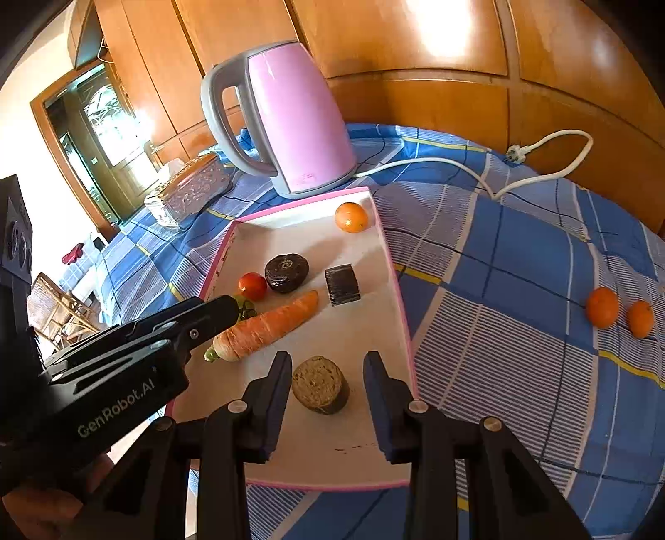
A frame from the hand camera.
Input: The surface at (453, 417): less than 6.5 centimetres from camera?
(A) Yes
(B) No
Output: (B)
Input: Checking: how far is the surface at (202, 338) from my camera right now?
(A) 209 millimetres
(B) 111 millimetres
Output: (B)
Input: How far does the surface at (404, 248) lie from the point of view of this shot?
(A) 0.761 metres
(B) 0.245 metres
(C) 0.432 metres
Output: (B)
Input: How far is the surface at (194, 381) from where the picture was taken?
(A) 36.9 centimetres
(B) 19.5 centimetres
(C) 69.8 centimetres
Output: (B)
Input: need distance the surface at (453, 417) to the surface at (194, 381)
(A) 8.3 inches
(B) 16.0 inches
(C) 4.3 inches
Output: (A)
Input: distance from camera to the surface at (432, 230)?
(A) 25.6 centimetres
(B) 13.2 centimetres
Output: (A)
